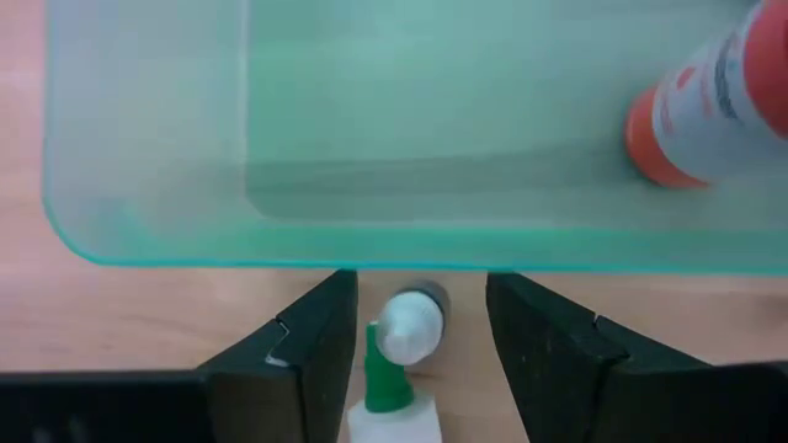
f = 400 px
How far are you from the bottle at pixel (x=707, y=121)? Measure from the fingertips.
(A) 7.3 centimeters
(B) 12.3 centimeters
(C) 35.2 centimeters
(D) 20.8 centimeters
(A) 7.3 centimeters
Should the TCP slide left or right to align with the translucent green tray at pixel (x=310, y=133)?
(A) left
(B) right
(A) left
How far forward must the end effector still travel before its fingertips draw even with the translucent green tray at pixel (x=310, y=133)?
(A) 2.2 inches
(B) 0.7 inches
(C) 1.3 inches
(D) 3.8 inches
(A) 2.2 inches
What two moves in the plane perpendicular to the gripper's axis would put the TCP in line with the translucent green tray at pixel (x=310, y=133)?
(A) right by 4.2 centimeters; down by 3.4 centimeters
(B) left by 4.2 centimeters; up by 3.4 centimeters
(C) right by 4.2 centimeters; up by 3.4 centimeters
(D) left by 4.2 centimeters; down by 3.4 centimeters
(B) left by 4.2 centimeters; up by 3.4 centimeters
